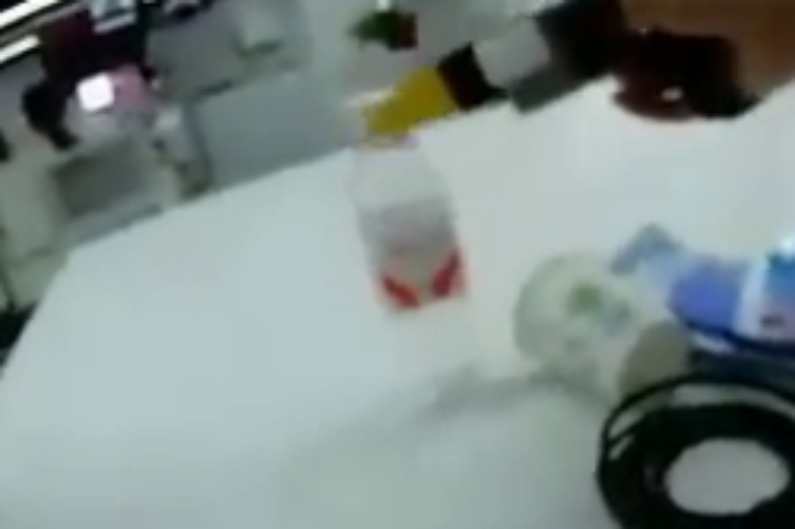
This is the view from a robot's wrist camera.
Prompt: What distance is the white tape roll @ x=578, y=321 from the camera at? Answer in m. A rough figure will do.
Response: 0.34 m.

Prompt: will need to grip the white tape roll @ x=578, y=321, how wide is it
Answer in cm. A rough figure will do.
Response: 7 cm or so.

